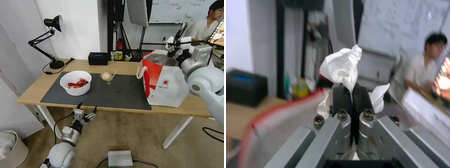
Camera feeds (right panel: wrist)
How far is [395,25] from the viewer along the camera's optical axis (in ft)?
8.050

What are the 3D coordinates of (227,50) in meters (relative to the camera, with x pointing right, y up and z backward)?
(-0.621, 0.140, -0.653)

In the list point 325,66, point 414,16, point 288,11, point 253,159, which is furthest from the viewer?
point 414,16

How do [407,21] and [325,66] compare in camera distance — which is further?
[407,21]

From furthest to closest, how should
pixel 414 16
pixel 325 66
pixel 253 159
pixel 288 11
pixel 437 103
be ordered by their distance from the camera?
pixel 414 16 → pixel 437 103 → pixel 288 11 → pixel 253 159 → pixel 325 66

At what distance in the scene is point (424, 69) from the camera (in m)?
1.749

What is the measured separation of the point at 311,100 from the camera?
258 millimetres

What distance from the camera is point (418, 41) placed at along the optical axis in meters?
2.532

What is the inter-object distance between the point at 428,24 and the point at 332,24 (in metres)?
2.041

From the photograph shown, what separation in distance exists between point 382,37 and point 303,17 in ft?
6.149

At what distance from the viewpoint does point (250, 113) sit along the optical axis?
0.597 meters

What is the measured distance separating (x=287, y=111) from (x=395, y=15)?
275.2cm

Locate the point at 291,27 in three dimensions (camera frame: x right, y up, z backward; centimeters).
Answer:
(-42.7, 39.4, -108.3)

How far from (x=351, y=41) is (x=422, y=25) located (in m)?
1.862

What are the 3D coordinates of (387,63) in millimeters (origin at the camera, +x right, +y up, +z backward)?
(1237, 394, -2919)

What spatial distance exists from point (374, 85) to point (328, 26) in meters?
1.544

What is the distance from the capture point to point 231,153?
1.378 feet

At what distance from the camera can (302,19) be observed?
1.237 meters

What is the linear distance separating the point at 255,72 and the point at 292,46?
50.5cm

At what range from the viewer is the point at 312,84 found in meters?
1.263

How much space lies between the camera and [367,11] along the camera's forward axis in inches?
94.62

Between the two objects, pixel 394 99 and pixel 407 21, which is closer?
pixel 394 99

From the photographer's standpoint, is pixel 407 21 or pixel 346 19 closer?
pixel 346 19
